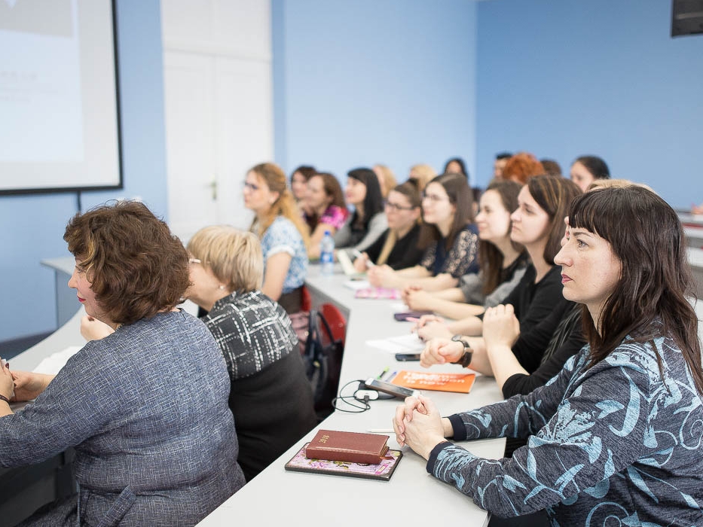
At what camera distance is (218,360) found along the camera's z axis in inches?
68.1

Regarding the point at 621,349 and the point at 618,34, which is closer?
the point at 621,349

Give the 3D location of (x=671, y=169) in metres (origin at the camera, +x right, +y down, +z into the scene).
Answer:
(4.26, -1.26, 8.93)

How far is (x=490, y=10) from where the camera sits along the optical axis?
33.5 feet

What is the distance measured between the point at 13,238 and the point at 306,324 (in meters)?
2.72

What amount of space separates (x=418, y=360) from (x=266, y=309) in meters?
0.61

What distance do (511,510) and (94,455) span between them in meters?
0.95

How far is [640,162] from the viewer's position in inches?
361

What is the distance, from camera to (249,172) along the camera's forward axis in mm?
4037

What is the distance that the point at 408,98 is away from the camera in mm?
8998

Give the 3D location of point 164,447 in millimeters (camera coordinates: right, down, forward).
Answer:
(-435, 429, 1564)

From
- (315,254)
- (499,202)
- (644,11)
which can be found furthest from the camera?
(644,11)

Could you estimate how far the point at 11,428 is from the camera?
1.50 metres

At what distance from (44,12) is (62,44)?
25 cm

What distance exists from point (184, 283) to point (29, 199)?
13.0ft

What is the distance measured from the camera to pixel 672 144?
8.89 metres

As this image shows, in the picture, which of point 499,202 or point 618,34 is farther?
point 618,34

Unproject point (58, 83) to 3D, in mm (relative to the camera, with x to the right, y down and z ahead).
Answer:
(-2216, -1364, 5080)

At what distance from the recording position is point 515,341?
2264mm

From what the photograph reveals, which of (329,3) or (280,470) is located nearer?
(280,470)

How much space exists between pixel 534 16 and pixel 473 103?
4.91 feet

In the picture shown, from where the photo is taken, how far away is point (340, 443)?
5.15ft

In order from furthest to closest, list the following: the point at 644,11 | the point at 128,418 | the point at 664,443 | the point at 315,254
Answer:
the point at 644,11 → the point at 315,254 → the point at 128,418 → the point at 664,443
